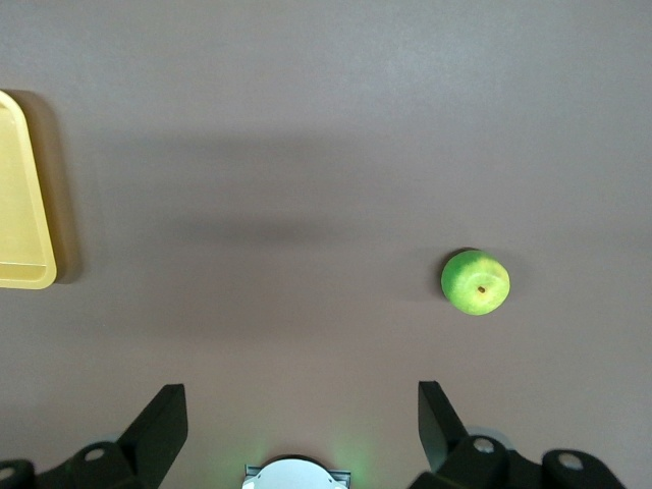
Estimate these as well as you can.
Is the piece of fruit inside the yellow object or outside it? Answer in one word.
Outside
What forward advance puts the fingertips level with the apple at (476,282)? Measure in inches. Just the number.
12.4
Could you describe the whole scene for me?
A green apple sits by itself on a plain grey surface, with part of a shallow yellow tray-like object showing at the left edge. Two black gripper fingers reach in from the bottom, with a rounded white part between them. Soft shadows fall across the otherwise empty surface.
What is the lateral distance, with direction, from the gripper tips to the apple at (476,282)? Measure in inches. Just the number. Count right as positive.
7.7
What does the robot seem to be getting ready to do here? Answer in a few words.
Possibly picking up a piece of fruit
